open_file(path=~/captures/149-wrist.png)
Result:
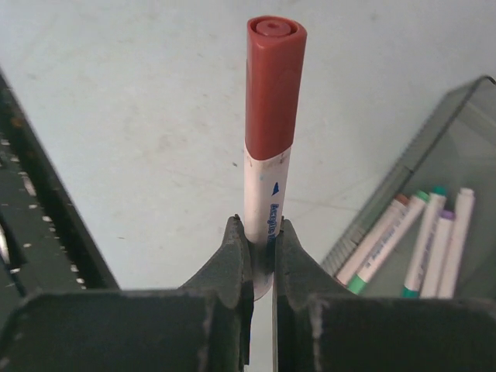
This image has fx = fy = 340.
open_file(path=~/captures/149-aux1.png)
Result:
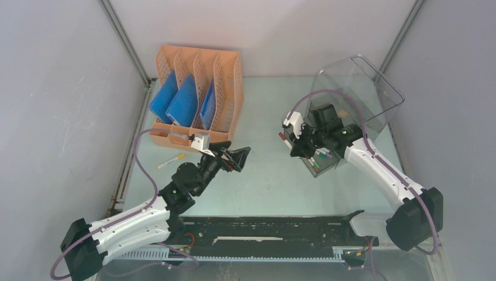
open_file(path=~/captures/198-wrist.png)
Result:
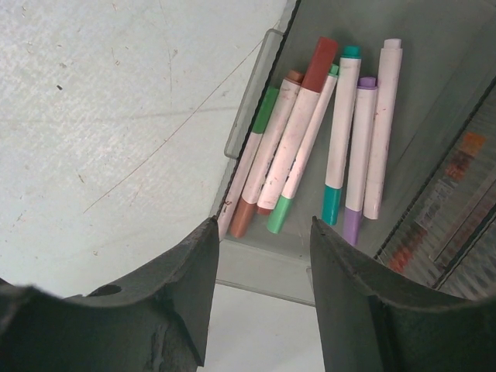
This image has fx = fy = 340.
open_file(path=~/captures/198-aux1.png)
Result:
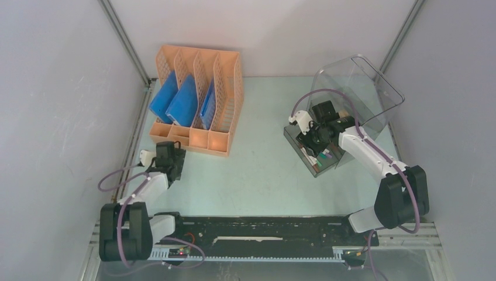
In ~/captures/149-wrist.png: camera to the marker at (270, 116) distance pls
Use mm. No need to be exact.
75
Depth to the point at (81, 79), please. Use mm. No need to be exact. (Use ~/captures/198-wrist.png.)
216
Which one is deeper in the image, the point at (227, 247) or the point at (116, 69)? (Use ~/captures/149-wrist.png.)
point at (116, 69)
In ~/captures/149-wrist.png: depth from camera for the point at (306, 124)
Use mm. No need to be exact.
295
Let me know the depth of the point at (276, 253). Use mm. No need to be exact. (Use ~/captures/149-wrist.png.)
103
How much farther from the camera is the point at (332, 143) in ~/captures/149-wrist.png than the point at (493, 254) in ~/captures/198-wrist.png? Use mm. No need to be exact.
162
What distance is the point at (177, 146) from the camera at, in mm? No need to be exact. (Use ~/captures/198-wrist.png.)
236
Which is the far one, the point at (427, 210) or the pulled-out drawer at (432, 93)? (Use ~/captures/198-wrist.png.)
pulled-out drawer at (432, 93)
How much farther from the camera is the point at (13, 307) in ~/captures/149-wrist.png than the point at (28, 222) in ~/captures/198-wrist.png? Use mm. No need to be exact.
80
